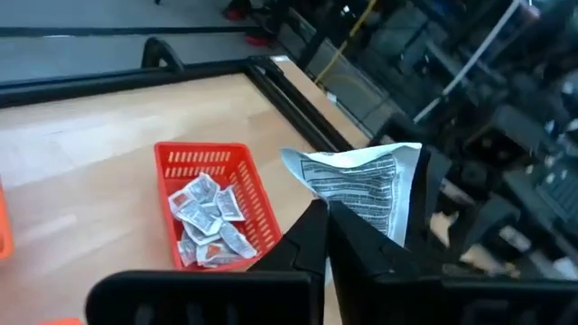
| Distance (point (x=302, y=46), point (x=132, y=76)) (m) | 2.56 |
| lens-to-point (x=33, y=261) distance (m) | 0.25 |
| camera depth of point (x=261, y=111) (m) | 0.55 |
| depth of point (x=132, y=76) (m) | 0.42 |
